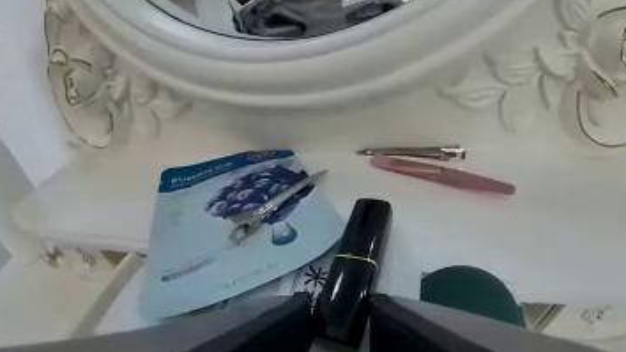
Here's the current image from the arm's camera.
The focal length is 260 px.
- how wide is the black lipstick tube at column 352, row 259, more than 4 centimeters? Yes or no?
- No.
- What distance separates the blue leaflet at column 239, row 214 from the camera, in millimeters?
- I'd say 161 millimeters.
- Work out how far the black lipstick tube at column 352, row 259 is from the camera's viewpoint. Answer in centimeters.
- That's 12.1 centimeters.
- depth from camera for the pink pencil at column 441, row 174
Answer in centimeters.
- Close to 18.3 centimeters.
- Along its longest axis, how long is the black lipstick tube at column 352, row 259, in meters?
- It's about 0.075 meters long.
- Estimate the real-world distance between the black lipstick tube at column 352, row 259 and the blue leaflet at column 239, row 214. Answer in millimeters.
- approx 81 millimeters
